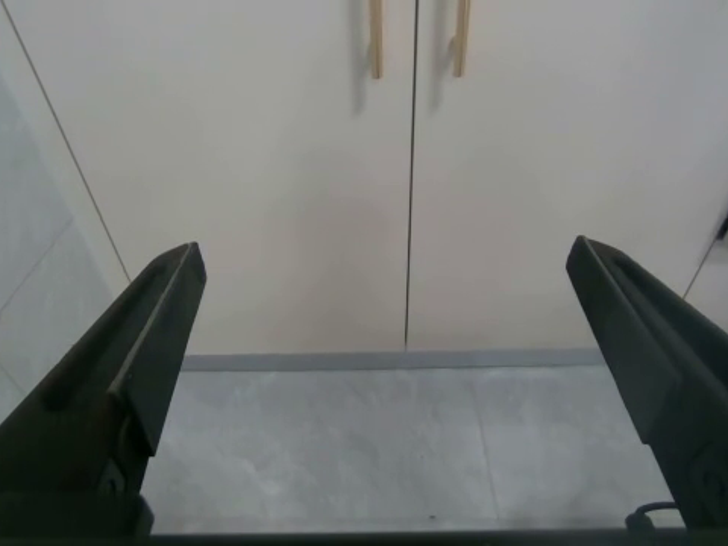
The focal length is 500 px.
Is it the surface at (193, 372) or the surface at (313, 79) that's closer to the camera?
Answer:
the surface at (313, 79)
Is it the surface at (455, 473) or the surface at (49, 50) that's closer to the camera?
Answer:
the surface at (49, 50)
Is it the surface at (423, 181) or the surface at (548, 328) that's closer to the camera?
Answer:
the surface at (423, 181)
